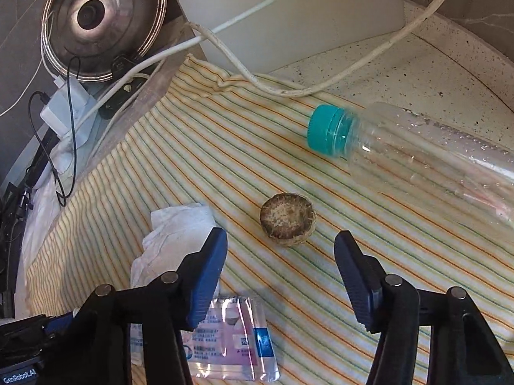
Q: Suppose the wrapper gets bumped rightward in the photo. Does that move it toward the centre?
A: yes
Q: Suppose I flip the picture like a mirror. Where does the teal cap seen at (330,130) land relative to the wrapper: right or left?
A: left
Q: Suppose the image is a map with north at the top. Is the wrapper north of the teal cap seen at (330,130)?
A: no
